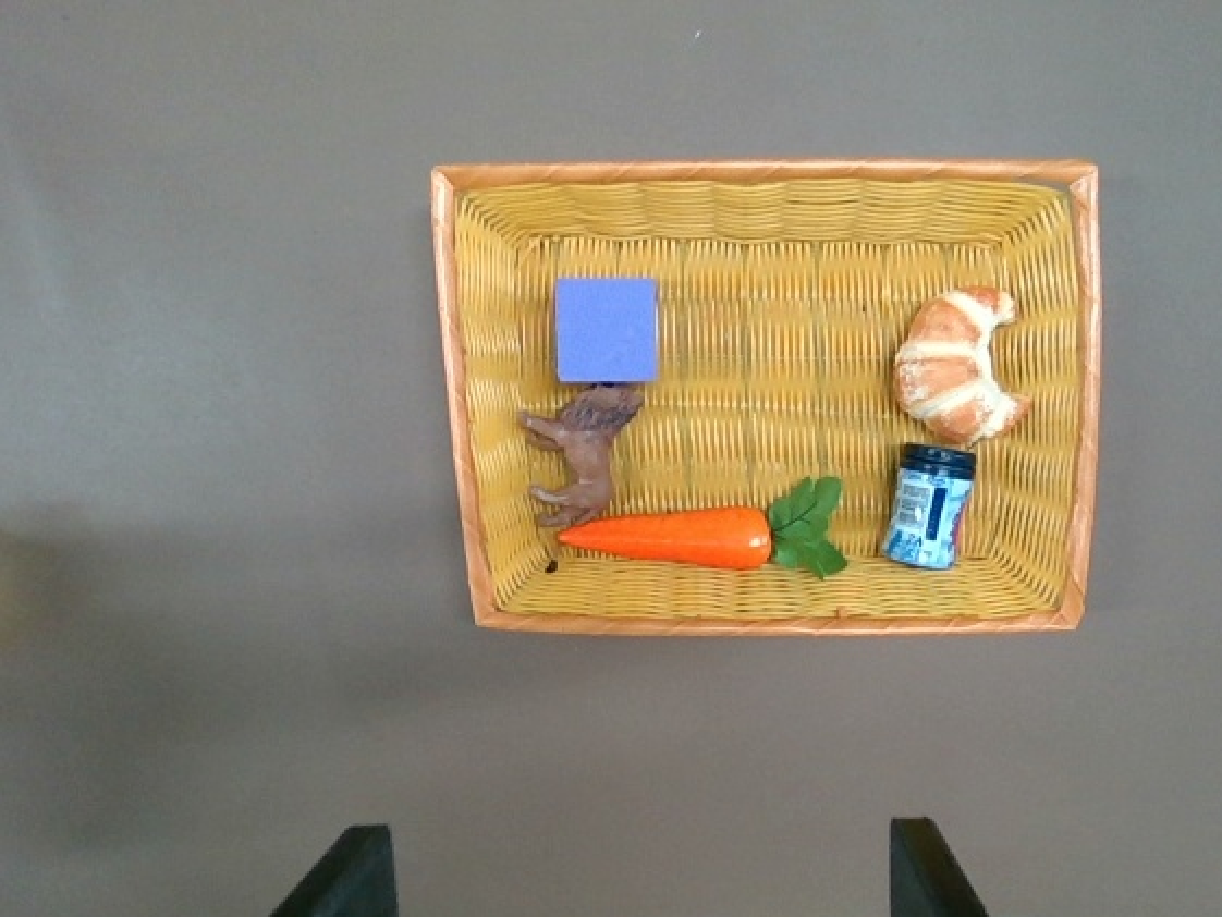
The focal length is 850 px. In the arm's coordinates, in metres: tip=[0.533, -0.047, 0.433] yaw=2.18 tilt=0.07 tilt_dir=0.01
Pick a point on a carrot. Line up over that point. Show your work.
Carrot: pixel (737, 539)
Where the gripper would land: (704, 508)
Error right in the image ≈ 0.023 m
Error up in the image ≈ -0.018 m
Image right, in the arm's axes = (cos(yaw), sin(yaw)) = (cos(2.18), sin(2.18)) = (-0.572, 0.820)
Image up, in the arm's axes = (-sin(yaw), cos(yaw)) = (-0.820, -0.572)
Move = error right × image right + error up × image up = 0.023 × (-0.572, 0.820) + (-0.018) × (-0.820, -0.572) = (0.002, 0.029) m
Target = tip + move = (0.533, -0.047) + (0.002, 0.029) = (0.535, -0.018) m
Distance to move = √(0.002² + 0.029²) = 0.029 m
Lined up already (within 0.02 m)? 0.029 ≥ 0.02, so no
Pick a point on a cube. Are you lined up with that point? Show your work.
Cube: pixel (606, 316)
Where the gripper would land: (704, 508)
Error right in the image ≈ -0.057 m
Error up in the image ≈ 0.125 m
Image right, in the arm's axes = (cos(yaw), sin(yaw)) = (cos(2.18), sin(2.18)) = (-0.572, 0.820)
Image up, in the arm's axes = (-sin(yaw), cos(yaw)) = (-0.820, -0.572)
Move = error right × image right + error up × image up = -0.057 × (-0.572, 0.820) + 0.125 × (-0.820, -0.572) = (-0.070, -0.118) m
Target = tip + move = (0.533, -0.047) + (-0.070, -0.118) = (0.463, -0.165) m
Distance to move = √((-0.070)² + (-0.118)²) = 0.137 m
Lined up (within 0.02 m)? 0.137 ≥ 0.02, so no
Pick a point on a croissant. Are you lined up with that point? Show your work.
Croissant: pixel (946, 386)
Where the gripper would land: (704, 508)
Error right in the image ≈ 0.155 m
Error up in the image ≈ 0.081 m
Image right, in the arm's axes = (cos(yaw), sin(yaw)) = (cos(2.18), sin(2.18)) = (-0.572, 0.820)
Image up, in the arm's axes = (-sin(yaw), cos(yaw)) = (-0.820, -0.572)
Move = error right × image right + error up × image up = 0.155 × (-0.572, 0.820) + 0.081 × (-0.820, -0.572) = (-0.155, 0.081) m
Target = tip + move = (0.533, -0.047) + (-0.155, 0.081) = (0.378, 0.034) m
Distance to move = √((-0.155)² + 0.081²) = 0.175 m
Lined up (within 0.02 m)? 0.175 ≥ 0.02, so no
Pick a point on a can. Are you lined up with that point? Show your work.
Can: pixel (937, 473)
Where the gripper would land: (704, 508)
Error right in the image ≈ 0.151 m
Error up in the image ≈ 0.025 m
Image right, in the arm's axes = (cos(yaw), sin(yaw)) = (cos(2.18), sin(2.18)) = (-0.572, 0.820)
Image up, in the arm's axes = (-sin(yaw), cos(yaw)) = (-0.820, -0.572)
Move = error right × image right + error up × image up = 0.151 × (-0.572, 0.820) + 0.025 × (-0.820, -0.572) = (-0.107, 0.110) m
Target = tip + move = (0.533, -0.047) + (-0.107, 0.110) = (0.426, 0.063) m
Distance to move = √((-0.107)² + 0.110²) = 0.153 m
Lined up (within 0.02 m)? 0.153 ≥ 0.02, so no
